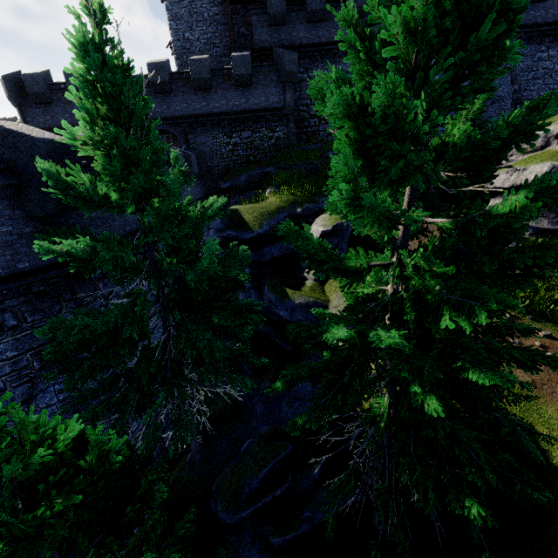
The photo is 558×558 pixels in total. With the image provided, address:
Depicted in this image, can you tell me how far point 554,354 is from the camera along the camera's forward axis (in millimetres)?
4293

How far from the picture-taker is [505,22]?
3.10 meters

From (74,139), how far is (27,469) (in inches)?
226

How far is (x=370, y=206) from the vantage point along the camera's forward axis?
11.9 ft

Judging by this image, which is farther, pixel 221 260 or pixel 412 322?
pixel 221 260

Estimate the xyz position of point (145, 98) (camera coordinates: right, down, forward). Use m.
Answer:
(-2.90, -3.92, 6.04)

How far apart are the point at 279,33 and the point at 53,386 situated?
27.0 metres

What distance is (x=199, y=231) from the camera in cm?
787

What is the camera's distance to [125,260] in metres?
5.95

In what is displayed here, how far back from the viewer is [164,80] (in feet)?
66.1

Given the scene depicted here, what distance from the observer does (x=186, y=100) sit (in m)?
21.1

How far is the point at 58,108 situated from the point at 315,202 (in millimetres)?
21066

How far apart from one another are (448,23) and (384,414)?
240 inches

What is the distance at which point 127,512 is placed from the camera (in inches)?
169

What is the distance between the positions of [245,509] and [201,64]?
25207 mm

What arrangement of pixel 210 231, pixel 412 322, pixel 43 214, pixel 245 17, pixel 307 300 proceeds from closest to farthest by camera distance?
pixel 412 322 < pixel 43 214 < pixel 307 300 < pixel 210 231 < pixel 245 17

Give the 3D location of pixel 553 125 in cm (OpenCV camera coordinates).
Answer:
(1090, -608, 1109)

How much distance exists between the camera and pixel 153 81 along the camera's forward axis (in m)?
20.1

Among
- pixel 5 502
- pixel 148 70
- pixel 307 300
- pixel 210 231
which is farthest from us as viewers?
pixel 148 70

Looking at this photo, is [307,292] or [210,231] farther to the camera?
[210,231]

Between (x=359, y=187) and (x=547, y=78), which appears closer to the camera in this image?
(x=359, y=187)

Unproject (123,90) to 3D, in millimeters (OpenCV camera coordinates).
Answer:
(-3229, -3917, 5789)

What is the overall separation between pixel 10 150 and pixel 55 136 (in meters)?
1.16
